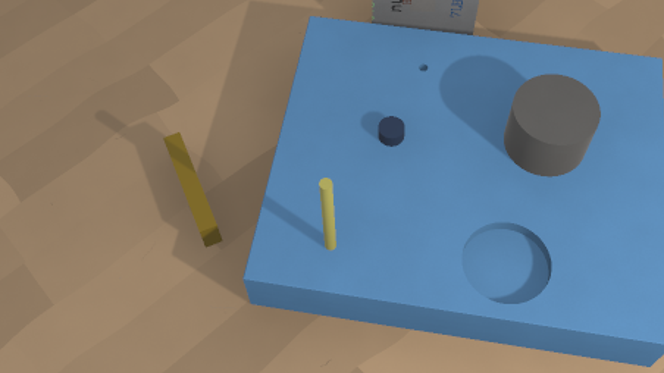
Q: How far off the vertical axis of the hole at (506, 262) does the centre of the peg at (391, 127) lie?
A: 8.7 centimetres.
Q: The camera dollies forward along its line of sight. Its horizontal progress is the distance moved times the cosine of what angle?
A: 60°.
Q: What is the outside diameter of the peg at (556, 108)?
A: 4.1 centimetres.
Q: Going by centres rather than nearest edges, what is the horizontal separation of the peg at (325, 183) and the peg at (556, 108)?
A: 12.2 centimetres.
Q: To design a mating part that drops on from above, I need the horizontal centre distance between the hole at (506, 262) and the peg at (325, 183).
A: 8.2 centimetres.
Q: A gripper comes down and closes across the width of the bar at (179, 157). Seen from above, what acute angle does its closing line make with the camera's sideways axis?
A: 20°.
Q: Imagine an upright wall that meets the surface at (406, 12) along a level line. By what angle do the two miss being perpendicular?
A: 90°.
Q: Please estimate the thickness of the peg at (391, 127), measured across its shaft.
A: 1.3 centimetres.
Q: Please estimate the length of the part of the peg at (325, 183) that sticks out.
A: 5.8 centimetres.
